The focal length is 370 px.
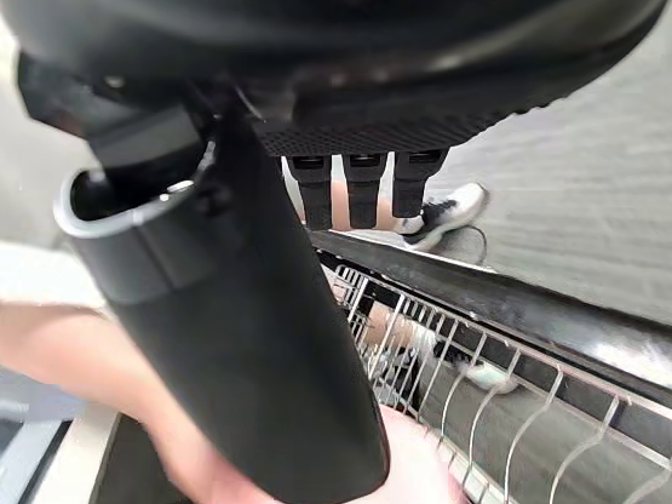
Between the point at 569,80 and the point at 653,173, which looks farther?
the point at 653,173

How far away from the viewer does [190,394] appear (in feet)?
0.202

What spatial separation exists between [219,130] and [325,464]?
0.230 ft

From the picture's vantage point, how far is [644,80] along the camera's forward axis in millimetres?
775

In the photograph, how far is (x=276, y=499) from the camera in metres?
0.084

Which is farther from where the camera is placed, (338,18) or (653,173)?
(653,173)

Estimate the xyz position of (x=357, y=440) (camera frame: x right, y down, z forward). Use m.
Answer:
(0.005, 0.042, 0.082)

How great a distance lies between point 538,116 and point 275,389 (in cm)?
117.3

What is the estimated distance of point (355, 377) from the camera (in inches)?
3.10

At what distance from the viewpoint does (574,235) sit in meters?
0.781

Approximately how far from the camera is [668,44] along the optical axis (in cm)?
75.3

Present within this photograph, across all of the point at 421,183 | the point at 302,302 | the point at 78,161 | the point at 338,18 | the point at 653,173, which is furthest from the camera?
the point at 653,173

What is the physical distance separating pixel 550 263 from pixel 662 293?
0.214 metres

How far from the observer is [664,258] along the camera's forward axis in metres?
0.629

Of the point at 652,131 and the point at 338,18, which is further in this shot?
the point at 652,131

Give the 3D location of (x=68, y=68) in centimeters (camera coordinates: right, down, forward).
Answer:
(-3.2, -2.2, 4.4)

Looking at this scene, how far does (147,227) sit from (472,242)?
107.7 cm

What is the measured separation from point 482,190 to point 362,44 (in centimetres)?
114.6

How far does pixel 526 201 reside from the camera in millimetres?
928

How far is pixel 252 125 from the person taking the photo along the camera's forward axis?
0.058 m

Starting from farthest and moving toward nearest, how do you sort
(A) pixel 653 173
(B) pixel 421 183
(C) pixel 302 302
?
(A) pixel 653 173
(B) pixel 421 183
(C) pixel 302 302

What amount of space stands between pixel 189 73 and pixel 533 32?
0.139ft

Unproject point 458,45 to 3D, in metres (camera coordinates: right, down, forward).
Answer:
(0.015, -0.025, 0.045)
